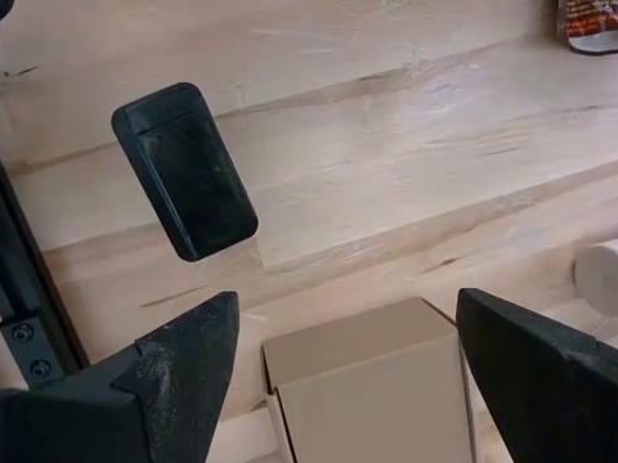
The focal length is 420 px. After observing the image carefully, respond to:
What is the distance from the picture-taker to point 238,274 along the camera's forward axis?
0.786 feet

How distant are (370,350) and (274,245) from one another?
3.07 inches

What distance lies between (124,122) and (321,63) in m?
0.12

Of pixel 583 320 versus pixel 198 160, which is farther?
pixel 583 320

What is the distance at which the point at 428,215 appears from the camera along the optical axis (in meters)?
0.25

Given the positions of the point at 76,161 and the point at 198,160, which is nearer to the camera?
the point at 198,160

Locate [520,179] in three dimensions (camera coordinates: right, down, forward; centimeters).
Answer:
(13.1, -3.2, 26.0)

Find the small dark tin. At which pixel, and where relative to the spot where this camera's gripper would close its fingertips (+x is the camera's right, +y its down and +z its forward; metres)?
(184, 170), offset (-0.051, -0.041, 0.033)

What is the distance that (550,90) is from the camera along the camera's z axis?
0.822ft

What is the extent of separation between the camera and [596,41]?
9.56 inches

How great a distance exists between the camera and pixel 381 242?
0.25 m

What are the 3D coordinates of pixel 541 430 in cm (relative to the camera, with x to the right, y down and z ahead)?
(4.1, 3.5, 7.3)

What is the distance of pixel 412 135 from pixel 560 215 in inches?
4.59

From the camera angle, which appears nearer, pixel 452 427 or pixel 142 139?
pixel 142 139

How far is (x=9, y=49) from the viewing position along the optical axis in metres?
0.19

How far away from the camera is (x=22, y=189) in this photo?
208 mm

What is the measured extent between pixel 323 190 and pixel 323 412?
0.12 meters

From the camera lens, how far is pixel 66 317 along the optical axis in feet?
0.73
